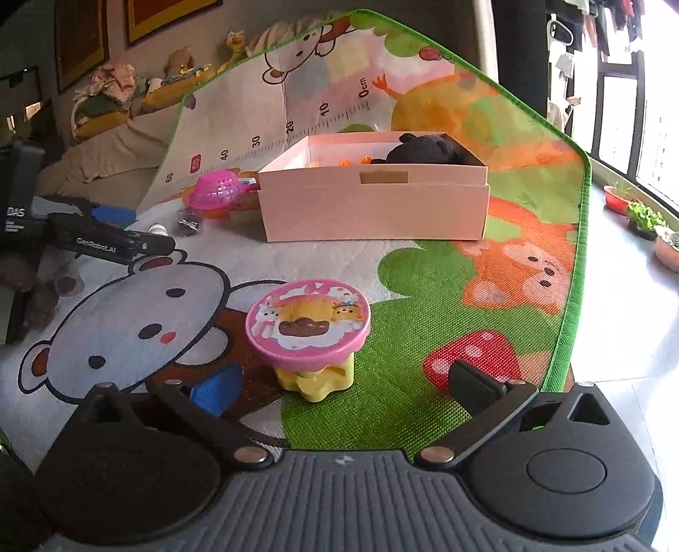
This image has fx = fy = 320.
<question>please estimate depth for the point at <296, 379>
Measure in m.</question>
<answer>It's about 0.129 m away.</answer>
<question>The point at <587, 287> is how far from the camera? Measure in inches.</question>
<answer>That's 8.0 in.</answer>
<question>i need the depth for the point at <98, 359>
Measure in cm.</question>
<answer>I'd estimate 17.1 cm.</answer>
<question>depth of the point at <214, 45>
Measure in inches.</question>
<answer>It's about 44.2 in away.</answer>
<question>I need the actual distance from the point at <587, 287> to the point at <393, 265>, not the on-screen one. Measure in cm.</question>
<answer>Roughly 16.8 cm.</answer>
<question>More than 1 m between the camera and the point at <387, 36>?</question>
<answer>No</answer>
